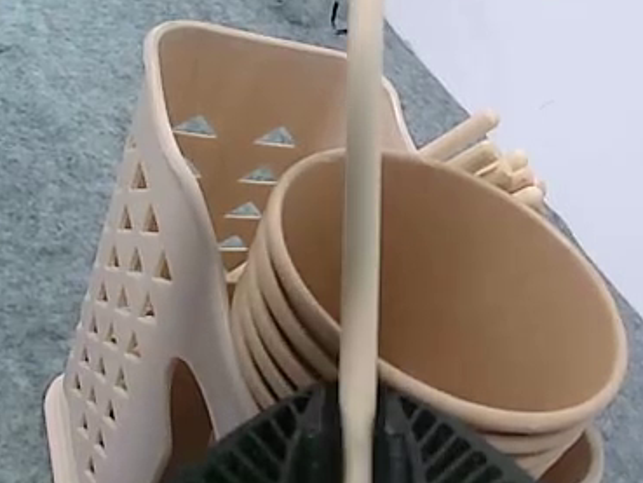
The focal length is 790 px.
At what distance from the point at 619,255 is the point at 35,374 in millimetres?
468

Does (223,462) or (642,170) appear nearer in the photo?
(223,462)

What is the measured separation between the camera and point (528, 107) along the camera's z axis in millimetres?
699

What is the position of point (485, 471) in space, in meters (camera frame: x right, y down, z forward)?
(0.022, 0.030, 0.103)

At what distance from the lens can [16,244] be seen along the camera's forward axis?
40.4cm

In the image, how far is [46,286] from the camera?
1.295 ft

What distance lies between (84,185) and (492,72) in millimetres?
422

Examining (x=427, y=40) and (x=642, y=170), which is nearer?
(x=642, y=170)

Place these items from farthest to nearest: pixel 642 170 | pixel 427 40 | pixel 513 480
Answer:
pixel 427 40, pixel 642 170, pixel 513 480

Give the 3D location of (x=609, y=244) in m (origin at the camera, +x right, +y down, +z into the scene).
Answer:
(0.242, 0.003, 0.647)

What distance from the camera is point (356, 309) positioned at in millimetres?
132

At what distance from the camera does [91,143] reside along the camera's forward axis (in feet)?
1.553

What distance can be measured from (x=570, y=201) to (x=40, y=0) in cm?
44.0

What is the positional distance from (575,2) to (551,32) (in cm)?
3.2

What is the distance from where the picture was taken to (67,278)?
403mm

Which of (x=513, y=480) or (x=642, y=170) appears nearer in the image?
(x=513, y=480)

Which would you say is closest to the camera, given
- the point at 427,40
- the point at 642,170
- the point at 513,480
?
the point at 513,480

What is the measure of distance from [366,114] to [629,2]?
57.2 centimetres

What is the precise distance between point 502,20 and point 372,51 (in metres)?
0.634

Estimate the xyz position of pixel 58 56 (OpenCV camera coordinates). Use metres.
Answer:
(-0.164, -0.116, 0.516)

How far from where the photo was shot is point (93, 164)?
463 millimetres

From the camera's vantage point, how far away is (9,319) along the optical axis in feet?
1.225

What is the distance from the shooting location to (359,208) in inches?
5.15
